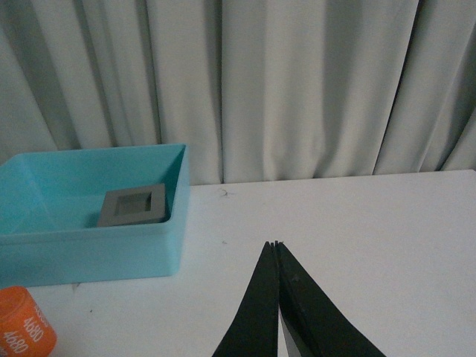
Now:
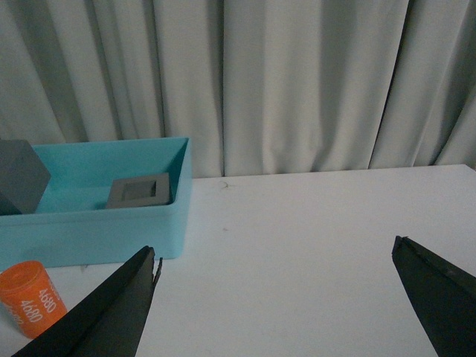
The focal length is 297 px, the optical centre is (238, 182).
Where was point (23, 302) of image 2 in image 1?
[6, 333]
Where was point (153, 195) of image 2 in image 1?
[148, 209]
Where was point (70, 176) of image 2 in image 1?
[62, 184]
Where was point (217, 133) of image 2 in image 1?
[216, 139]
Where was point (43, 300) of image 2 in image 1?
[28, 329]
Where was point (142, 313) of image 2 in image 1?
on the gripper
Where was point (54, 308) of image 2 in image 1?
[41, 336]
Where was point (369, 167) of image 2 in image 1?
[373, 173]
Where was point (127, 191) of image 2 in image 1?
[121, 204]
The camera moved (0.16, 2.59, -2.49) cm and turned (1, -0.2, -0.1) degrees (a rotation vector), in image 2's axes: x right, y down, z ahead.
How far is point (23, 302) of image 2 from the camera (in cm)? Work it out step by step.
Match in image 1: (6, 333)
Lens distortion: small
Corrected for the turn = (6, 333) rotated by (-1, 0.2, 0.1) degrees = (5, 339)
Parallax in y = 339 − 302 = 37 px
Pixels from centre = 339 − 182 = 157 px
Depth = (focal length × move down − pixels from centre × move ahead) / parallax = (297 × 2.59 − 157 × (-2.49)) / 37 = (769.23 − (-390.93)) / 37 = 1160.16 / 37 = 31.4 cm
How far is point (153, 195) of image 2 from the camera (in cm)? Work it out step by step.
Match in image 1: (148, 209)
Lens distortion: small
Corrected for the turn = (148, 209) rotated by (-1, 0.2, 0.1) degrees = (149, 214)
Parallax in y = 214 − 195 = 19 px
Pixels from centre = 214 − 182 = 32 px
Depth = (focal length × move down − pixels from centre × move ahead) / parallax = (297 × 2.59 − 32 × (-2.49)) / 19 = (769.23 − (-79.68)) / 19 = 848.91 / 19 = 44.7 cm
